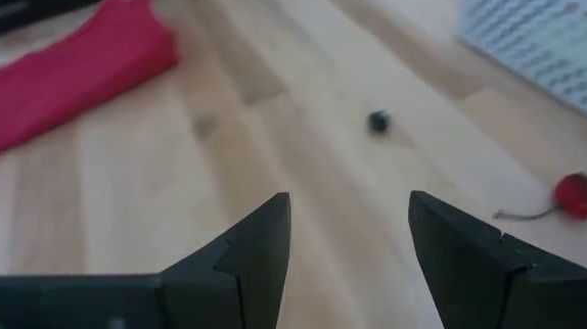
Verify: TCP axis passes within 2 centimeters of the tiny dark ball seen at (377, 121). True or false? false
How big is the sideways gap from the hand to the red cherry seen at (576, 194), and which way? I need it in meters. Best guess: 0.12 meters to the right.
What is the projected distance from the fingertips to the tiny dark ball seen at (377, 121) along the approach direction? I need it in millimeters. Still 125 millimeters.
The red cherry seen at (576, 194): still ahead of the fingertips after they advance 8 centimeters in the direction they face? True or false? false
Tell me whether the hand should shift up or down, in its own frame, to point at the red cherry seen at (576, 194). It's down in the gripper's frame.
